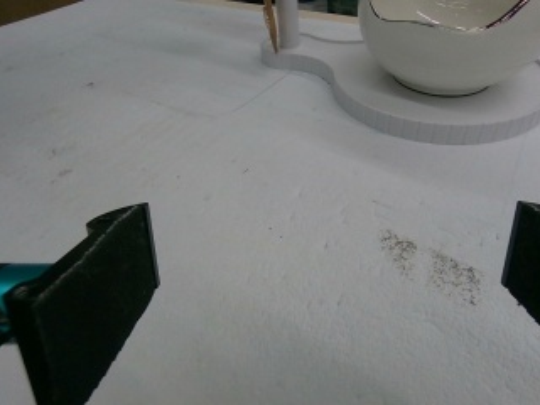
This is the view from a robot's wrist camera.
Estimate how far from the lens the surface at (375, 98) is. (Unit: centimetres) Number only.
26.3

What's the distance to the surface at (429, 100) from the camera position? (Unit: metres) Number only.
0.255

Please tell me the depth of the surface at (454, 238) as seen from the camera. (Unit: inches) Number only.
7.1

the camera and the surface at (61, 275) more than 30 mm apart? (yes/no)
yes

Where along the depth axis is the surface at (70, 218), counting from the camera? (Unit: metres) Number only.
0.223

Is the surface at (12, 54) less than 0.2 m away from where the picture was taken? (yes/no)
no

